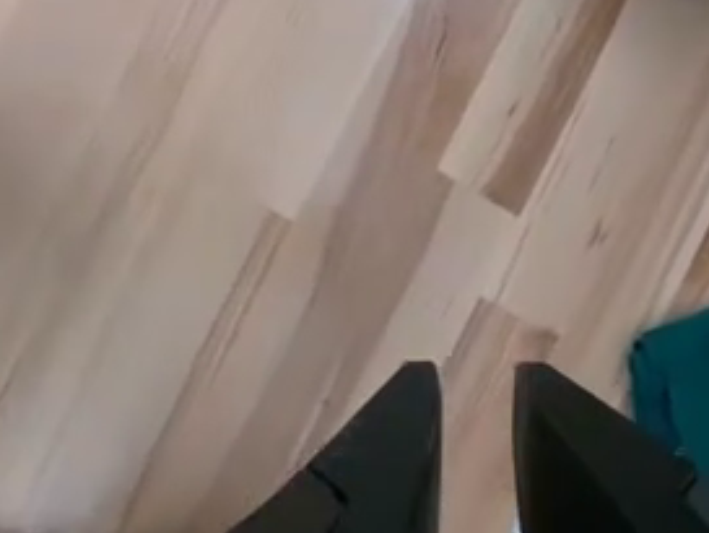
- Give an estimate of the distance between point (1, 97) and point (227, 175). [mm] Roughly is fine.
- 91 mm
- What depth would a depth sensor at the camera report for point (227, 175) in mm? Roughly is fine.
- 352 mm
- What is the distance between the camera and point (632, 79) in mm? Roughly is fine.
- 376 mm
